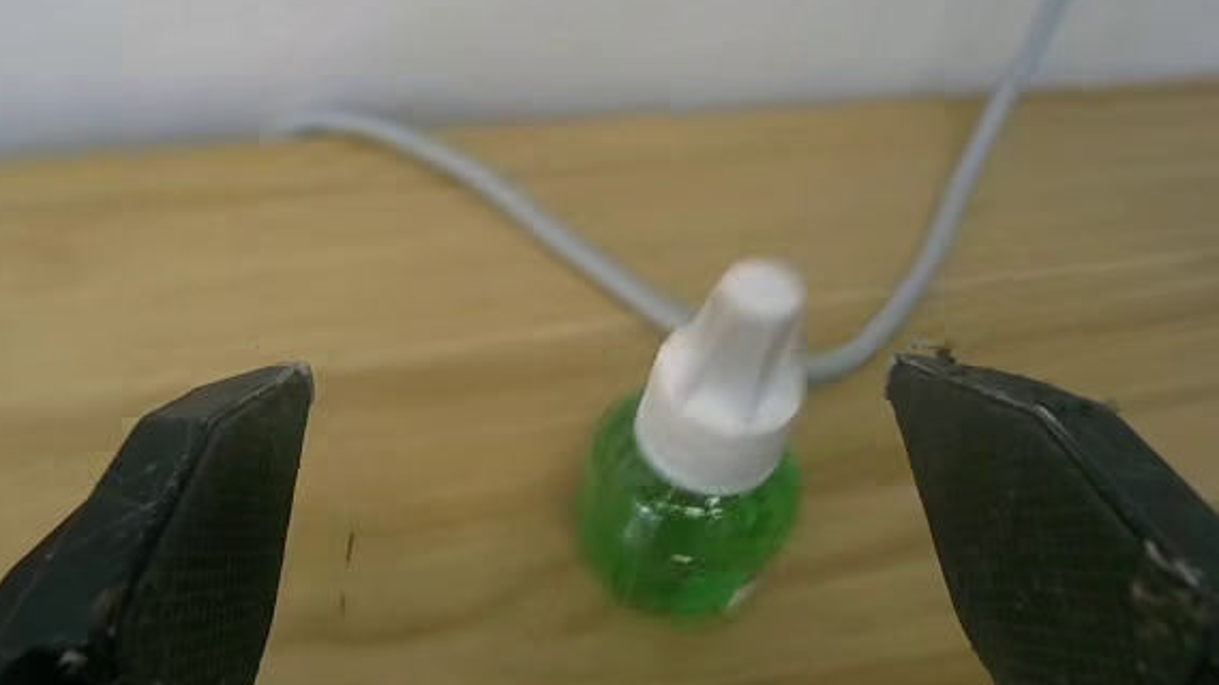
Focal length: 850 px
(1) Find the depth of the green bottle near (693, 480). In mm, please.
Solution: 150mm
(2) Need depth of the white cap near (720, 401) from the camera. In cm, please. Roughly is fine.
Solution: 14cm
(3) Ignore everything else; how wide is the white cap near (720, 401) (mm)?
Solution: 25mm
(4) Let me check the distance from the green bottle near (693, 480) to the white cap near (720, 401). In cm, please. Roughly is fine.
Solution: 2cm
